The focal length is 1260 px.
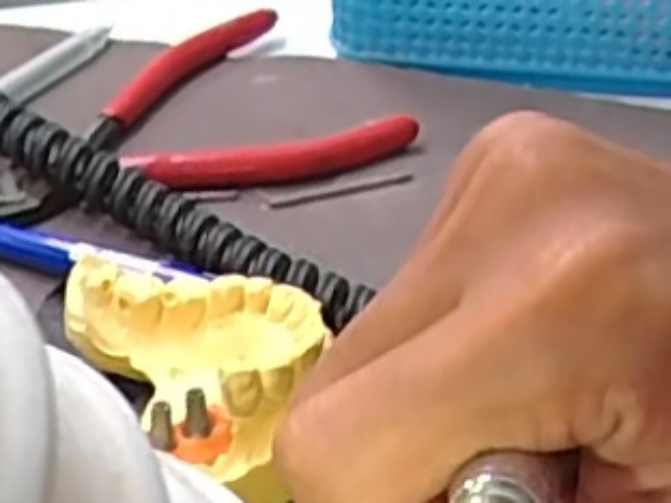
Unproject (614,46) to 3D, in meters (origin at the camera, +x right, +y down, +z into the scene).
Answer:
(0.087, -0.064, 0.391)

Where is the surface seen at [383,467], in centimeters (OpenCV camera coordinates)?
(0.7, 2.9, 17.0)

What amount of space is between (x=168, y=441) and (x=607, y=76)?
0.213 m

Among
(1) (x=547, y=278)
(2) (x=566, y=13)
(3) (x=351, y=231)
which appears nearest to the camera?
(1) (x=547, y=278)

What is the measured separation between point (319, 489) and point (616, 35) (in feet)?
0.833

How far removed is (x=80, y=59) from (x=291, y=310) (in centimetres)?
18.0

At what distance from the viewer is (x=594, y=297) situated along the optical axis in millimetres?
165

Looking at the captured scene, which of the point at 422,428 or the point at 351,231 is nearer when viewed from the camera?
the point at 422,428

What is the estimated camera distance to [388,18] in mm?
399

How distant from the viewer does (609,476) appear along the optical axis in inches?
7.05

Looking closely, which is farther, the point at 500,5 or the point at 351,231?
the point at 500,5

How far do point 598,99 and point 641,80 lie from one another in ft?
0.050

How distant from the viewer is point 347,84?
0.404 m

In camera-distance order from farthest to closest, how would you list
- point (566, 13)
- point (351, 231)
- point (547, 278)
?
point (566, 13) > point (351, 231) > point (547, 278)

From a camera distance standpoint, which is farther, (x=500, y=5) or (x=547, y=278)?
(x=500, y=5)

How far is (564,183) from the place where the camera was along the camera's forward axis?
180mm

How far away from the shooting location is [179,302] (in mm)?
282

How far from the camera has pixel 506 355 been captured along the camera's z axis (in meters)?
0.166

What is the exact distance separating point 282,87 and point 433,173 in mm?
65

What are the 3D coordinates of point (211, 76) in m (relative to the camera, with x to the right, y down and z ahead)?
(-0.040, -0.057, 0.409)

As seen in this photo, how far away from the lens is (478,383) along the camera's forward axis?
0.166 meters

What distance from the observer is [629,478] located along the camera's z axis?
0.177 m

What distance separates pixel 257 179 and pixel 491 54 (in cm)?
9.3
